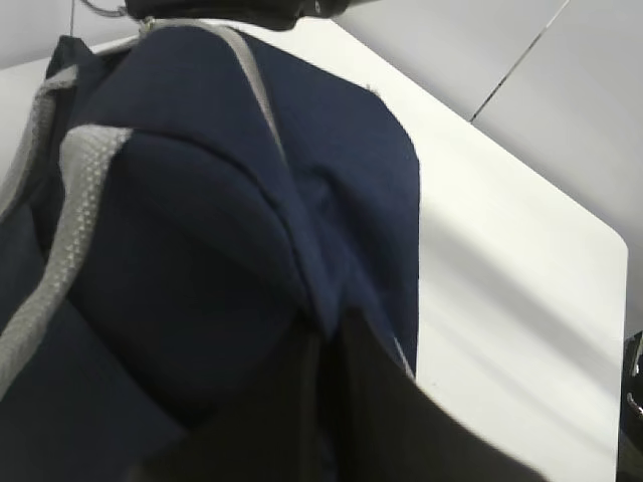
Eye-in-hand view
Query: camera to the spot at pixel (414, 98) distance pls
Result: 70.3 centimeters
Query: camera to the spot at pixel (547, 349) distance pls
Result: 46.4 centimeters
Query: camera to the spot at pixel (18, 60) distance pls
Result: 45.9 centimeters
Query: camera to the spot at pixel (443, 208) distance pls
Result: 54.8 centimeters
